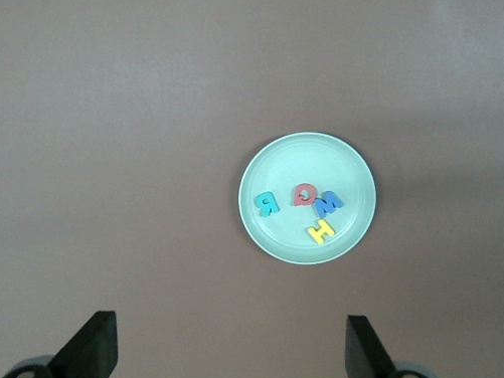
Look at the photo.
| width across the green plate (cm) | 20.1 |
